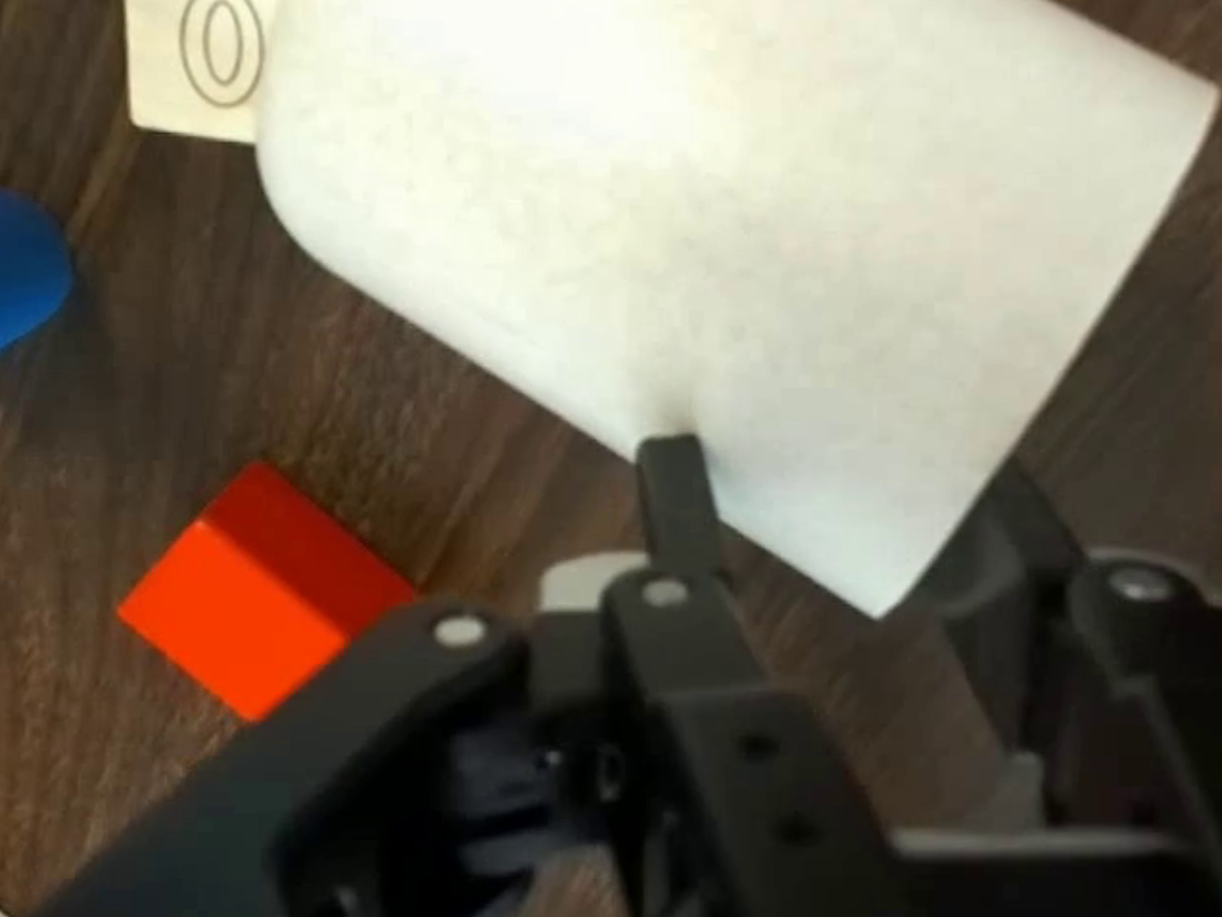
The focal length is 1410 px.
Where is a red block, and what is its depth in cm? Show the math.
Location: (263, 593)
Edges: (198, 679), (335, 521)
Apparent span = √((335 − 198)² + (679 − 521)²) = 209 px
Physical span ≈ 3.8 cm
Depth = focal length × physical span / apparent span = 1410 × 3.8 / 209 = 25.6 cm
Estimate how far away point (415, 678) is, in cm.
11.3
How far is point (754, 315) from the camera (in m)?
0.149
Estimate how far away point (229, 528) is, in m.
0.256
